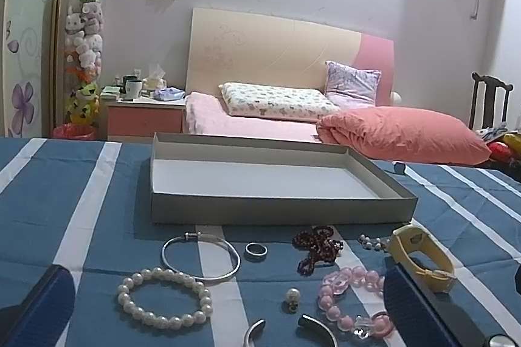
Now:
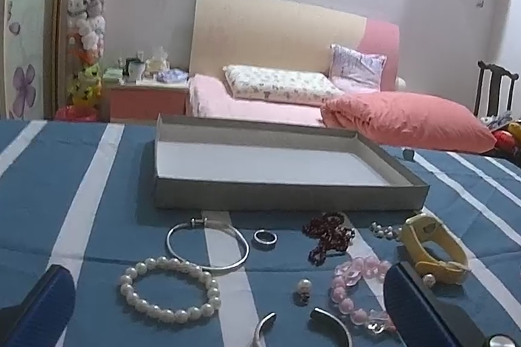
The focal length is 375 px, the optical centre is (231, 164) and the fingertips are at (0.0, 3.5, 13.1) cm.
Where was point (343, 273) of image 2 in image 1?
[330, 282]
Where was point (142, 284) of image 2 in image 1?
[139, 294]
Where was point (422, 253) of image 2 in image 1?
[409, 263]
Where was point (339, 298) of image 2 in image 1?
[326, 306]
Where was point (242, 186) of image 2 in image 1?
[235, 201]
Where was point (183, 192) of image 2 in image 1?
[178, 207]
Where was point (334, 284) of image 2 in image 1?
[322, 293]
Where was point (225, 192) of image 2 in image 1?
[218, 207]
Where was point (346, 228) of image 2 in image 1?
[335, 240]
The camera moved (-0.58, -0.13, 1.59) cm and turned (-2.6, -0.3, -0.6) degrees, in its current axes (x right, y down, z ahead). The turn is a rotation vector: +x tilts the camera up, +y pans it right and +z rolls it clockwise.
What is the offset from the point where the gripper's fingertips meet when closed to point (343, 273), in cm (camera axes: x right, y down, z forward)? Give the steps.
In image 1: (330, 282)
Lens distortion: small
Corrected for the turn = (330, 282) rotated by (2.6, 0.3, 0.6) degrees = (330, 265)
Shift in x = 330 − 343 = -13 px
Pixels from centre = 330 − 231 = 99 px
Depth = (focal length × move right − pixels from centre × move ahead) ÷ shift = (375 × (-0.58) − 99 × 1.59) ÷ (-13) = (-217.5 − 157.41) ÷ (-13) = -374.91 ÷ (-13) = 28.8 cm
Right of the camera ≈ 9.1 cm
Down from the camera ≈ 8.9 cm
Offset = (right, down, depth) − fingertips = (9.1, 8.9, 28.8) − (0.0, 3.5, 13.1) = (9.1, 5.4, 15.7) cm
Between the fingers? no
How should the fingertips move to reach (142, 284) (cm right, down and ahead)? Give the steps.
In image 1: (139, 294)
Lens distortion: too large to triangulate
Depth by eye ≈ 26.5 cm
Right of the camera ≈ -6.7 cm
Down from the camera ≈ 9.0 cm
Offset = (right, down, depth) − fingertips = (-6.7, 9.0, 26.5) − (0.0, 3.5, 13.1) = (-6.7, 5.5, 13.4) cm
Between the fingers? no
